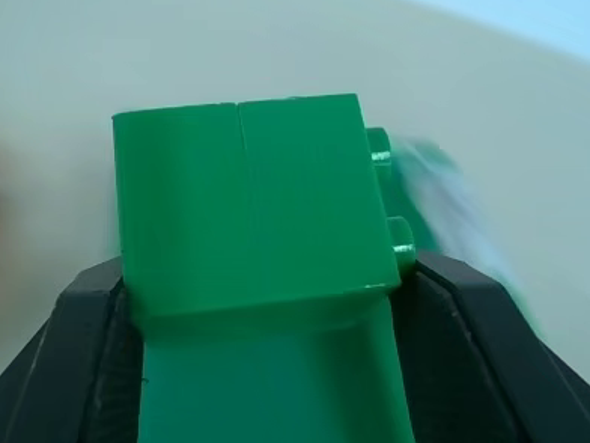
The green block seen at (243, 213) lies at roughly 9 cm from the camera.
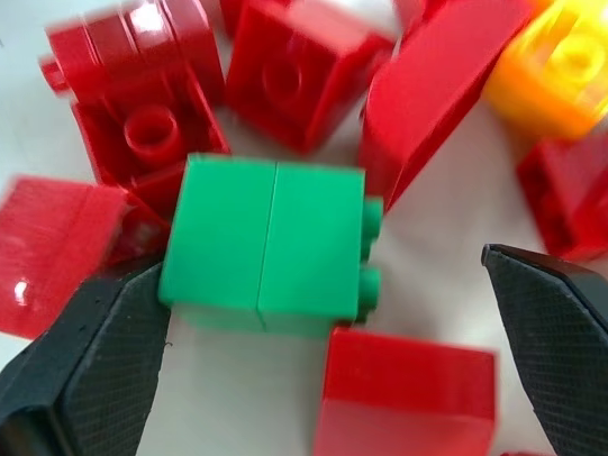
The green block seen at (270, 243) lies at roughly 9 cm from the camera.
